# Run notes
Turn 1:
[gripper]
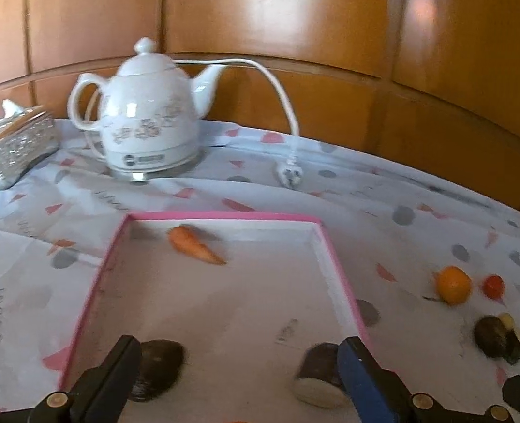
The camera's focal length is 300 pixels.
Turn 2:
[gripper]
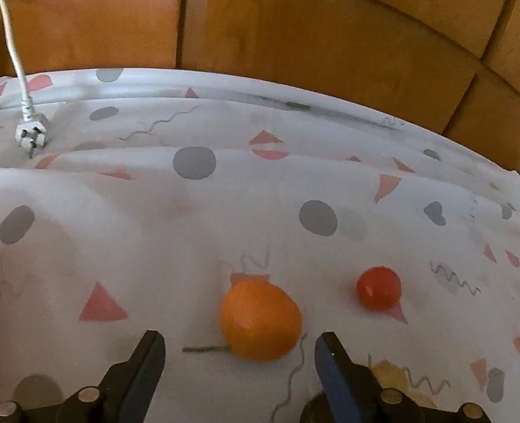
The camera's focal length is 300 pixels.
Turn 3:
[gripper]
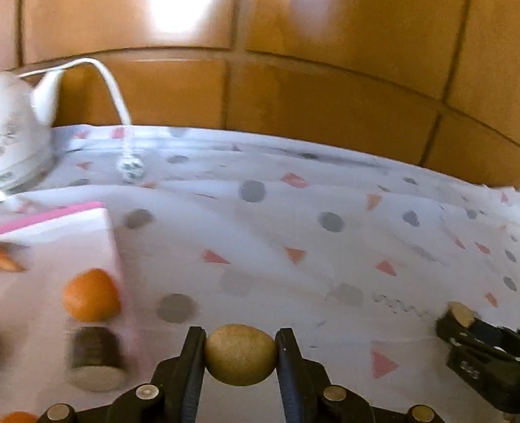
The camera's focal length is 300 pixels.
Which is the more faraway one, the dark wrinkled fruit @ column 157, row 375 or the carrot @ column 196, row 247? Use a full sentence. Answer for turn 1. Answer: Checking the dark wrinkled fruit @ column 157, row 375 against the carrot @ column 196, row 247, the farther from the camera turns out to be the carrot.
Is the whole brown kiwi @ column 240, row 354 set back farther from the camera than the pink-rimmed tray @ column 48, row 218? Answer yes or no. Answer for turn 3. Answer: no
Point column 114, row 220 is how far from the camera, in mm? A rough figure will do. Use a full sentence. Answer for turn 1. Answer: Relative to the camera, point column 114, row 220 sits at a depth of 303 mm.
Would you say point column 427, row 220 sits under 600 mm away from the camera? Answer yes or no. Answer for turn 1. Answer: yes
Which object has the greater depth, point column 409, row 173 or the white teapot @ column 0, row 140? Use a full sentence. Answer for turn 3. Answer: Given point column 409, row 173 and the white teapot @ column 0, row 140, the farther one from the lens is point column 409, row 173.
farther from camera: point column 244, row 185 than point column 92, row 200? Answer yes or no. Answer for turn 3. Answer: yes
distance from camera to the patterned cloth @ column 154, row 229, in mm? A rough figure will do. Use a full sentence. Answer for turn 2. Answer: Looking through the camera, the patterned cloth @ column 154, row 229 is about 175 mm away.
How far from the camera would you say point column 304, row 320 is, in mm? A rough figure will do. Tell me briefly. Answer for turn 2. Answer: Point column 304, row 320 is at a depth of 161 mm.
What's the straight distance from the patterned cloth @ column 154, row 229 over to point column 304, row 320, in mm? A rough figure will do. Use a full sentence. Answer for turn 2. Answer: The 3D distance between the patterned cloth @ column 154, row 229 and point column 304, row 320 comes to 105 mm.
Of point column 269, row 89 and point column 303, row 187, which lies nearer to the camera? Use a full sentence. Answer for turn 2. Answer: Out of point column 269, row 89 and point column 303, row 187, closest to the camera is point column 303, row 187.
